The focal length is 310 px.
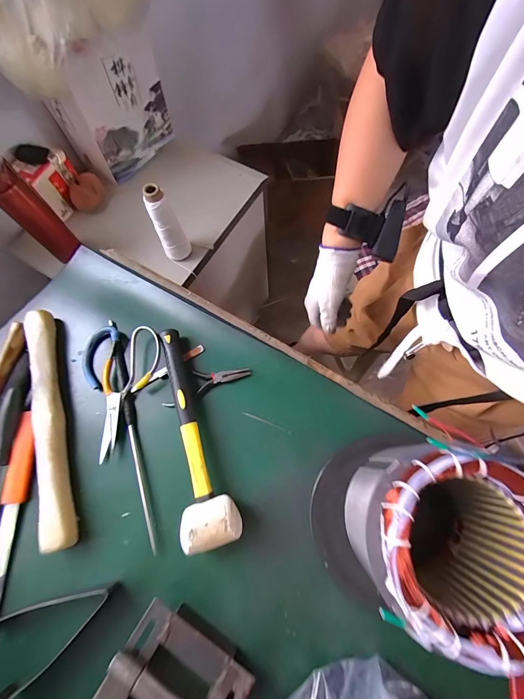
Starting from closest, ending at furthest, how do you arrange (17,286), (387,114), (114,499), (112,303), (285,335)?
(387,114), (114,499), (112,303), (17,286), (285,335)

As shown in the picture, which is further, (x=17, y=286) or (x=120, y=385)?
(x=17, y=286)

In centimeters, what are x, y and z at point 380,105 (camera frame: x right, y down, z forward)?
(11.4, -23.4, 30.2)

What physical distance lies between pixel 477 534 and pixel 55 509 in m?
0.480

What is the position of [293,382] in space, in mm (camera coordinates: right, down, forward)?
(46, 49, 444)

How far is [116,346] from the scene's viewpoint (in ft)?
1.539

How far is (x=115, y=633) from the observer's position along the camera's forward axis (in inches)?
13.80

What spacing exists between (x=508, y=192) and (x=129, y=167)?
34.23 inches

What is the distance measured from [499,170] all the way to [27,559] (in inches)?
24.20

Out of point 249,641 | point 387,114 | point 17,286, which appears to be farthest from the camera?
point 17,286

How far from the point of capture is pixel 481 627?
221 millimetres

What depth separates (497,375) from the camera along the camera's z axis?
0.925 feet

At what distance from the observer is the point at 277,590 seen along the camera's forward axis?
37.1cm

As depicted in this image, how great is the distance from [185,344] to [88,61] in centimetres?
56.6

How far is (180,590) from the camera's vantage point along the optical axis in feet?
1.206

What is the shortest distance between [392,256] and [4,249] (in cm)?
98.9

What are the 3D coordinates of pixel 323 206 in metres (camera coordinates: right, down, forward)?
(0.282, -0.645, 1.428)

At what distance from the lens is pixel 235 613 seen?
362 mm

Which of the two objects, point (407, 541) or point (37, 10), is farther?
point (37, 10)

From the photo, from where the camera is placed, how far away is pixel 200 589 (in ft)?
1.213

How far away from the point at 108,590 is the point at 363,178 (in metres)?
0.562

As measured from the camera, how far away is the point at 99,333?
0.479 meters

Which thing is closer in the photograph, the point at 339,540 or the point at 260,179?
the point at 339,540
